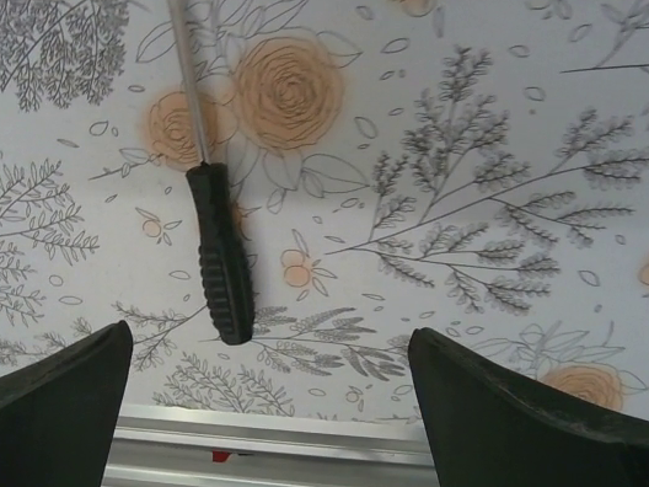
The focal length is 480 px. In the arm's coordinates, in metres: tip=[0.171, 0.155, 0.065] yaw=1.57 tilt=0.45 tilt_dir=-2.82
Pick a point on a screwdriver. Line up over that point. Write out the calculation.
Screwdriver: pixel (224, 258)
Where the gripper would land: (291, 261)
Gap right in the picture ≈ -0.024 m
Gap up in the picture ≈ 0.007 m
Picture right, in the arm's axes = (cos(yaw), sin(yaw)) = (cos(1.57), sin(1.57)) = (0.001, 1.000)
Picture up, in the arm's axes = (-sin(yaw), cos(yaw)) = (-1.000, 0.001)
Move = gap right × picture right + gap up × picture up = -0.024 × (0.001, 1.000) + 0.007 × (-1.000, 0.001) = (-0.007, -0.024) m
Goal = tip + move = (0.171, 0.155) + (-0.007, -0.024) = (0.164, 0.131) m
Length of the move = √((-0.007)² + (-0.024)²) = 0.025 m
Lined up before moving (within 0.02 m)? 0.025 ≥ 0.02, so no
